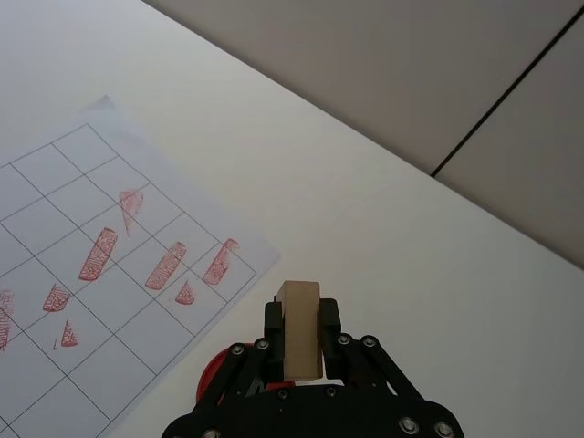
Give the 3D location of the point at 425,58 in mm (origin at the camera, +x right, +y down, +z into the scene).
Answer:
(114, -135, 300)

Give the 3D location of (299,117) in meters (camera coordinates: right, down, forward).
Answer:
(0.009, -0.103, 0.364)

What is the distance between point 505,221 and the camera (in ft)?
1.159

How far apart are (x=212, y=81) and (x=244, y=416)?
32.6 centimetres

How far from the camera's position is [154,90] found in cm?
33.0

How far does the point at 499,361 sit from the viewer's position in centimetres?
28.2

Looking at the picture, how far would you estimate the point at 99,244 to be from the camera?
253 mm

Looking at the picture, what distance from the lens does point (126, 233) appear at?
0.857 feet

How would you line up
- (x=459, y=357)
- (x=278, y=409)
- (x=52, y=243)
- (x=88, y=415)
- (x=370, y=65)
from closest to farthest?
(x=278, y=409)
(x=88, y=415)
(x=52, y=243)
(x=459, y=357)
(x=370, y=65)

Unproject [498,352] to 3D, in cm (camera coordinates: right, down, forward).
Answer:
(16.7, 10.7, 28.6)

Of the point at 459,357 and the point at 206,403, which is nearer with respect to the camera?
the point at 206,403

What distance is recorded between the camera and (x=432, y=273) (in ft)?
1.006

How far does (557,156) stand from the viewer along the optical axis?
29.3 centimetres

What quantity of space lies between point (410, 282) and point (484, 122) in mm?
152

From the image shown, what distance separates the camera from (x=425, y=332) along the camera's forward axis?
28.1 centimetres

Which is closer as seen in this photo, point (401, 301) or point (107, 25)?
point (401, 301)

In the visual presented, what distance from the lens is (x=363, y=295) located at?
28.4 cm

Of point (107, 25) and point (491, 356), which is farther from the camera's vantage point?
point (107, 25)

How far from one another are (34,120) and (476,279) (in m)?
0.391

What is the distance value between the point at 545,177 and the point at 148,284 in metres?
0.336

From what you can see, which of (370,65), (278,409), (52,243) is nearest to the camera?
(278,409)

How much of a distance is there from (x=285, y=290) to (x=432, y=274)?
183 millimetres

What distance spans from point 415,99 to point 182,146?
21.4cm
